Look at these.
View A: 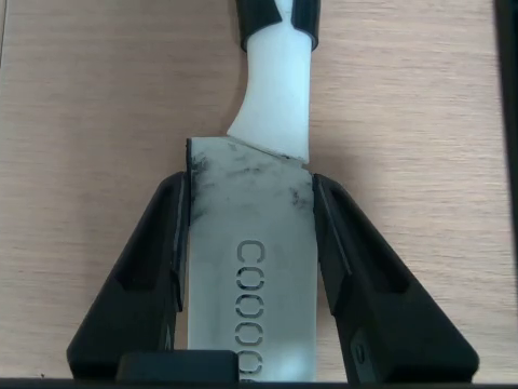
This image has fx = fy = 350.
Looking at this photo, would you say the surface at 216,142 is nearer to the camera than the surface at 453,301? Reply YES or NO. YES
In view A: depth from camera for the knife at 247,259 approximately 119 millimeters
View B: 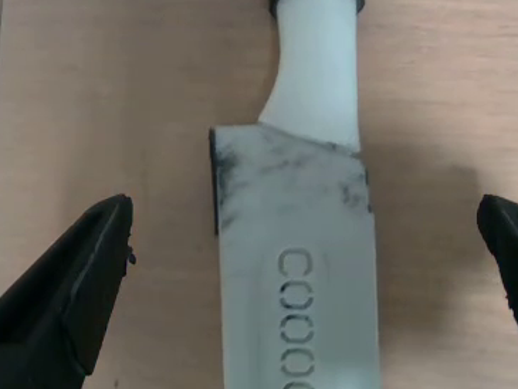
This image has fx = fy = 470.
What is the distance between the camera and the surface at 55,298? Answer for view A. approximately 141 millimeters
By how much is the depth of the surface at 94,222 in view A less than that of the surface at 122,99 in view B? 27 millimeters
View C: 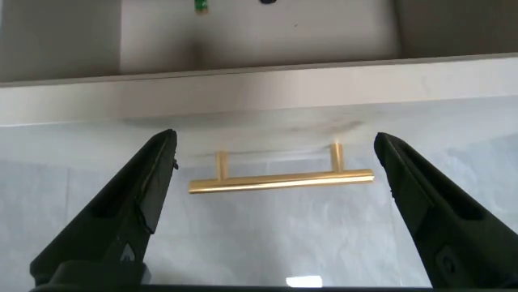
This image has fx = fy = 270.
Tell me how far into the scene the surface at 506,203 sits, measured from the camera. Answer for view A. approximately 173 millimeters
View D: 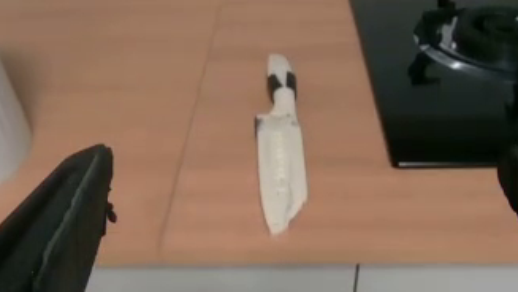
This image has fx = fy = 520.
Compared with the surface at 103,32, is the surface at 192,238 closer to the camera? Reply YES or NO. YES
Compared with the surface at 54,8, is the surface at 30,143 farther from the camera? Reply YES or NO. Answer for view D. NO
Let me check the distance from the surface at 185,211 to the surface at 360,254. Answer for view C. approximately 468 millimeters
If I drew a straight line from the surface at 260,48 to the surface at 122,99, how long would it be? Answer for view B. approximately 54 millimeters
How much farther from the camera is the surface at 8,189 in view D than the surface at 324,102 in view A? 301 millimeters
